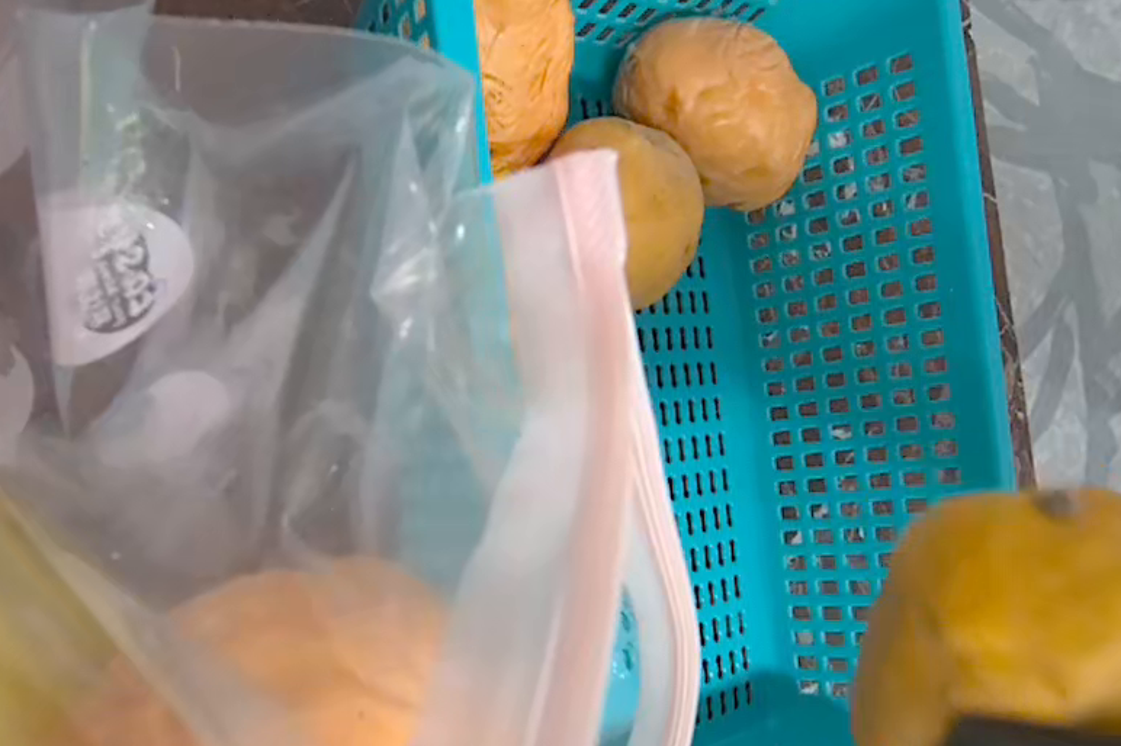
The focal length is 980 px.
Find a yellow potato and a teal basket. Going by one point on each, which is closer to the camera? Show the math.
Yellow potato: at (662, 199), depth ≈ 34.6 cm
Teal basket: at (826, 380), depth ≈ 42.9 cm
Depths: 34.6 < 42.9
Closer to the camera: yellow potato
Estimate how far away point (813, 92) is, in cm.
42.5
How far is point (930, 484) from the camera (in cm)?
40.0
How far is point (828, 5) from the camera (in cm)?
40.6
